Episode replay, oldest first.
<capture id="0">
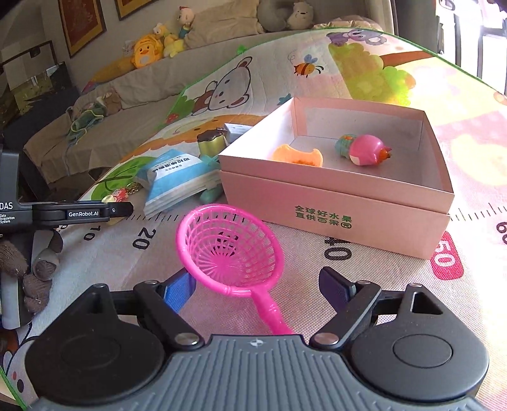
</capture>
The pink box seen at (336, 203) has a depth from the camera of 17 centimeters.
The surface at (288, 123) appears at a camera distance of 32 centimeters.
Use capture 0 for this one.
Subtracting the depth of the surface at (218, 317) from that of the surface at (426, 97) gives 16 centimeters.
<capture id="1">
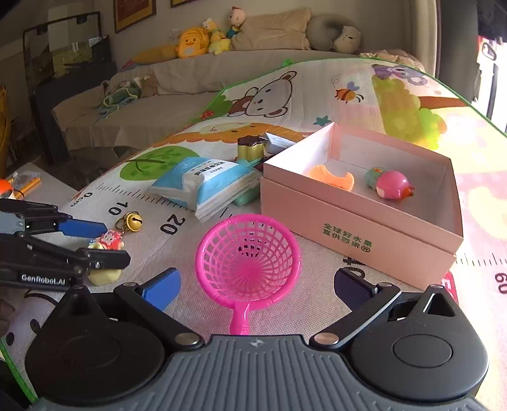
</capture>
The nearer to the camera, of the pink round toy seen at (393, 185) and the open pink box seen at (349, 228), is the open pink box.
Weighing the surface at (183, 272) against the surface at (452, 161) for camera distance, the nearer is the surface at (183, 272).
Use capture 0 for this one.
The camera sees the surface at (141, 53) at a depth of 126 centimeters.
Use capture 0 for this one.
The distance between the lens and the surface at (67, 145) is 118 centimeters.
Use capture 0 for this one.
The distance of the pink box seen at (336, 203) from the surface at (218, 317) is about 12 centimeters.
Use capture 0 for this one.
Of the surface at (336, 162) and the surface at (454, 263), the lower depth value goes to the surface at (454, 263).
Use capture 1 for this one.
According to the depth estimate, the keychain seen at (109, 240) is 20 centimeters from the camera.
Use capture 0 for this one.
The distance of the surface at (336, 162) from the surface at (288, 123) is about 9 centimeters.
